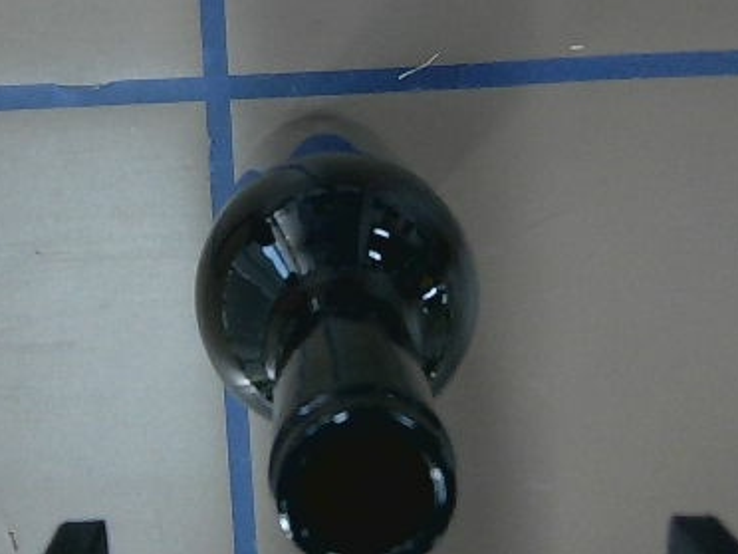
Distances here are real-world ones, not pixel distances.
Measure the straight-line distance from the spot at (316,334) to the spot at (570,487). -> The straight-line distance between the spot at (316,334) and the spot at (570,487) is 27 cm.
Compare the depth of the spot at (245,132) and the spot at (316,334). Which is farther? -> Of the pair the spot at (245,132) and the spot at (316,334), the one farther out is the spot at (245,132).
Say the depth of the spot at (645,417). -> The camera is separated from the spot at (645,417) by 41 cm.
